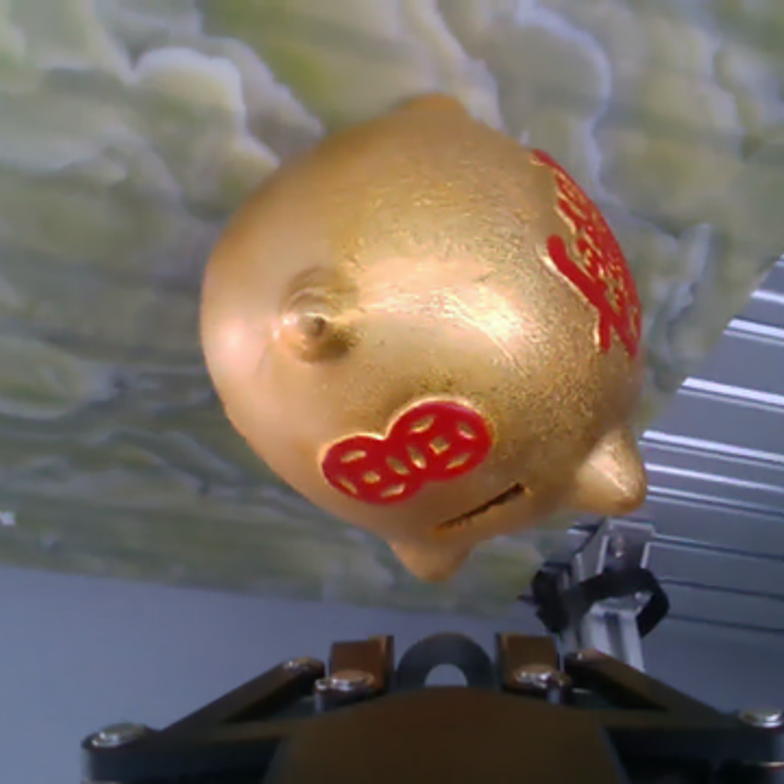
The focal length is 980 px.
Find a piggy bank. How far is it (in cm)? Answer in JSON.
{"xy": [419, 316], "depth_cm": 25.3}
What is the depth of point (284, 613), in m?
0.61
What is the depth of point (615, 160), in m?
0.35
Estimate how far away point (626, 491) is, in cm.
30.3
